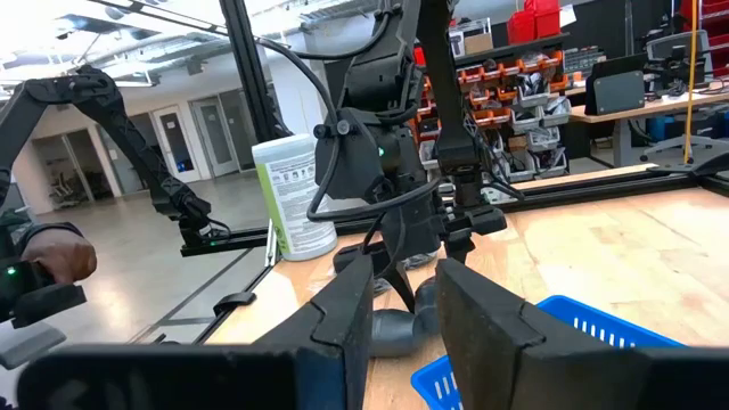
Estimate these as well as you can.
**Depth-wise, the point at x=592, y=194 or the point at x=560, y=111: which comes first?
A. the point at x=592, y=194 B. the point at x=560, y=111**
A

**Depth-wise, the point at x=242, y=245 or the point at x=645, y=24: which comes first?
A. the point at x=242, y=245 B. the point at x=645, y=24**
A

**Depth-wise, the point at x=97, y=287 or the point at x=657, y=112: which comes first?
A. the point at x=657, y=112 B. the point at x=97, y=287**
A

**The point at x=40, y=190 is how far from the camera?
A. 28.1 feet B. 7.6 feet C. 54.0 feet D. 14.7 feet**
D

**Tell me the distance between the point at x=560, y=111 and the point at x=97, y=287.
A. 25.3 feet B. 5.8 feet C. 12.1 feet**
C

